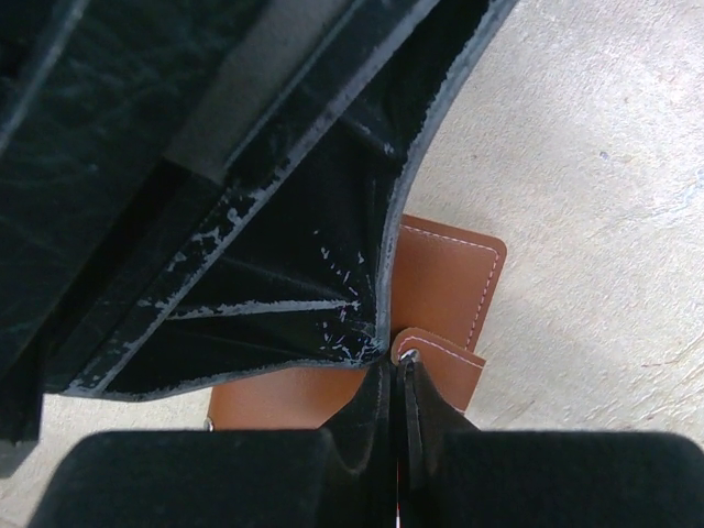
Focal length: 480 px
[INFO] the spot at (293, 378) compared to the spot at (389, 268), nearer: spot at (389, 268)
[INFO] line length the snap strap located at (438, 359) to the spot at (545, 223) (centimetres): 5.7
[INFO] camera range to the snap strap located at (438, 359) (centimetres): 15.2
[INFO] true distance the spot at (293, 378) to the spot at (389, 268) (centimetres): 8.2
[INFO] the spot at (497, 425) distance from lens (centimetres): 17.3
[INFO] depth reading for the spot at (645, 411) (centimetres): 16.8
[INFO] camera range to the spot at (664, 200) (centimetres): 14.8
[INFO] the spot at (479, 320) observed depth (centimetres): 15.3
